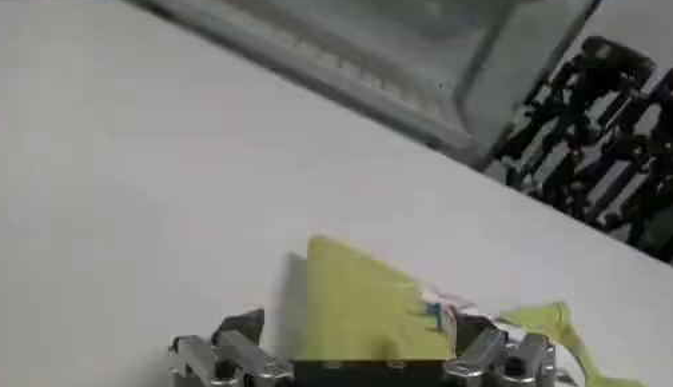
is the camera less than 2m away from the point at (x=596, y=140)
Yes.
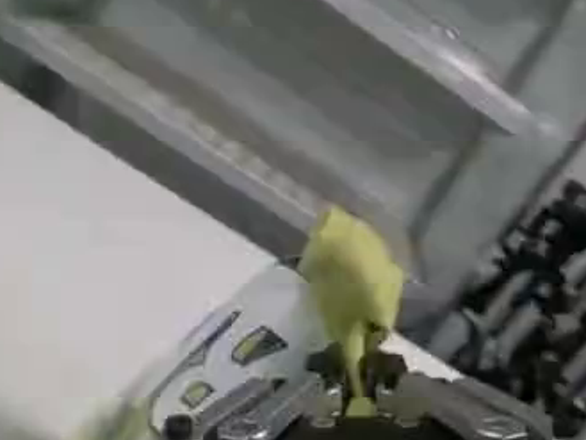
is the camera less than 0.83m away from the point at (x=255, y=65)
No.
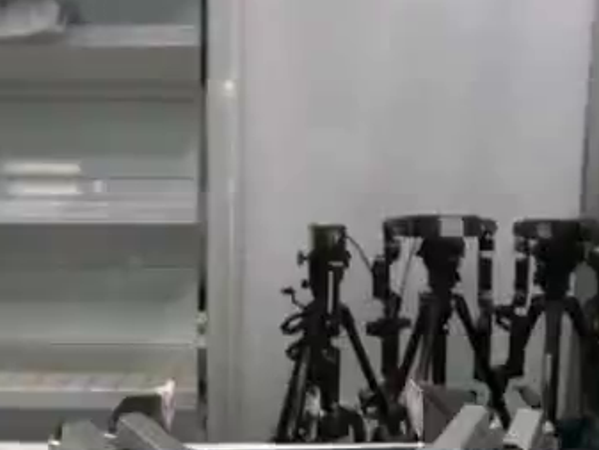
is the camera less than 3m away from the point at (x=102, y=353)
Yes.
